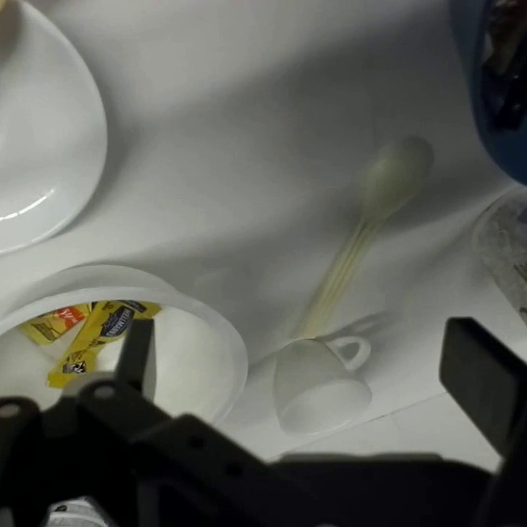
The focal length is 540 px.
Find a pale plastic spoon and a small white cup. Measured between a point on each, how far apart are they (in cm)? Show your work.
Pale plastic spoon: at (394, 176), depth ≈ 29.8 cm
Small white cup: at (323, 396), depth ≈ 34.6 cm
Offset across the image ≈ 13.7 cm
Depth offset = 34.6 - 29.8 = 4.8 cm
Total distance = √(offset across the image² + depth offset²) = √(13.7² + 4.8²) = 14.5 cm
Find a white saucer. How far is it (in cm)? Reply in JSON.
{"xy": [7, 163], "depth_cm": 23.2}
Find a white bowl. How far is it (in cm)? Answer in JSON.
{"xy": [1, 368], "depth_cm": 30.8}
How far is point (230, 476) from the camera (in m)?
0.083
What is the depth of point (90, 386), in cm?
11.6
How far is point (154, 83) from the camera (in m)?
0.233
